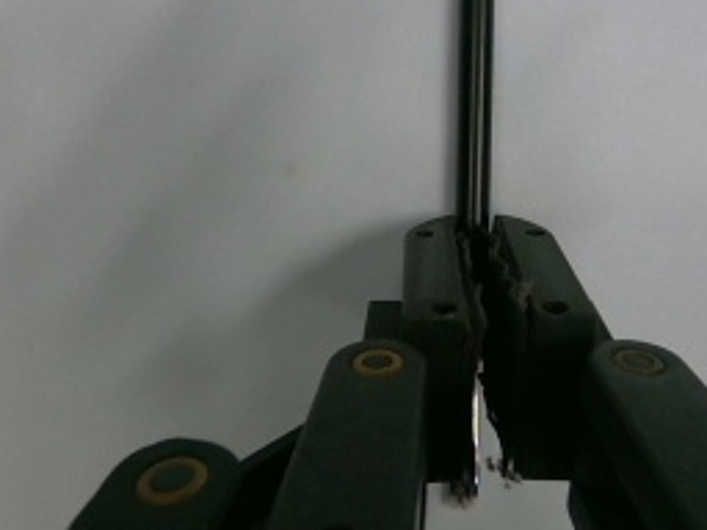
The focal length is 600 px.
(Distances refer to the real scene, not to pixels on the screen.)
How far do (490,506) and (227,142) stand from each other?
0.081m

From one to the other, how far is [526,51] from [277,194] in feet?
0.163

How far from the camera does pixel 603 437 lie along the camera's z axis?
6.1 cm

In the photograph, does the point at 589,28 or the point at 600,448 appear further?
the point at 589,28

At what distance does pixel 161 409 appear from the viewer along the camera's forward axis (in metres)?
0.112

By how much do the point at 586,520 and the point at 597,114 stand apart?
6.7 centimetres

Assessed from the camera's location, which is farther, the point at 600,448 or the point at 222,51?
the point at 222,51

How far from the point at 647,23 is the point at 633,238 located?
0.124ft

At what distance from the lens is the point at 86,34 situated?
103 mm

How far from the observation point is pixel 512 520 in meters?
0.112

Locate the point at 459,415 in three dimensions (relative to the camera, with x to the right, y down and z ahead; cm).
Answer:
(1.3, 1.9, 7.4)

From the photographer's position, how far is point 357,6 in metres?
0.100

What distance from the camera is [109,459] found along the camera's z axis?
0.114 m

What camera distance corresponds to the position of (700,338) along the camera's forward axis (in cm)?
10.6

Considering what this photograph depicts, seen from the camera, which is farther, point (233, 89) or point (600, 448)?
point (233, 89)

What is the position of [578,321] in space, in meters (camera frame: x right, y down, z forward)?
(0.027, 0.007, 0.069)

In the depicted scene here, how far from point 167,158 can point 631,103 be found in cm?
8.1

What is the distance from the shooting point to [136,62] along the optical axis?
0.339 feet

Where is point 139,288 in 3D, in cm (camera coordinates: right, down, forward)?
(-3.7, 0.4, 10.9)

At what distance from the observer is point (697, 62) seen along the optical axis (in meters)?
0.099
